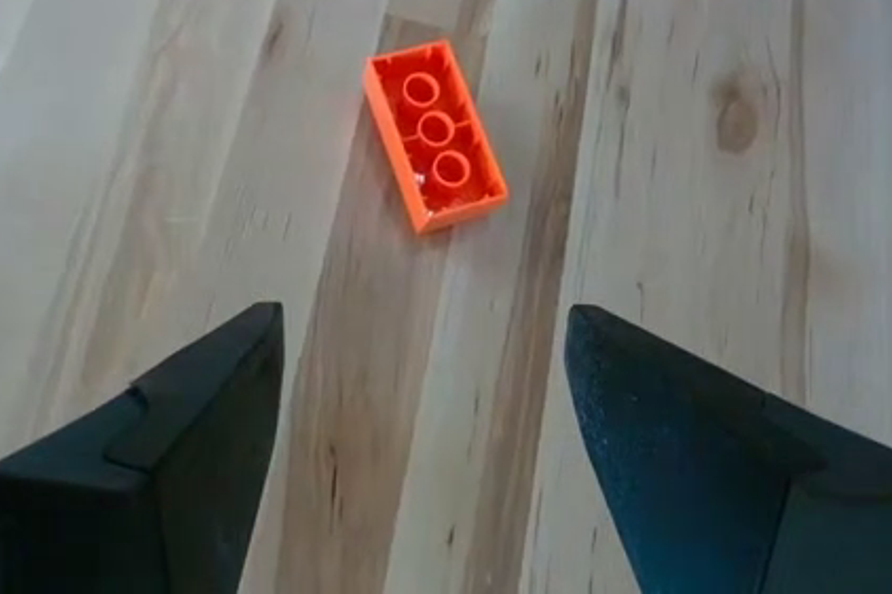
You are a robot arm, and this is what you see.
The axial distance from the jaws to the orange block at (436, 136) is 15.1cm.
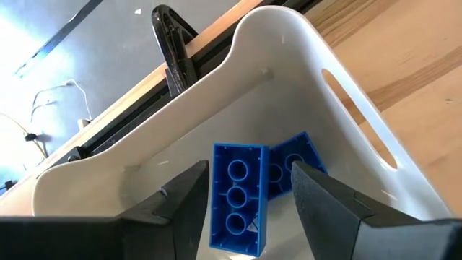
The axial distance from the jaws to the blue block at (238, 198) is 2.4cm.
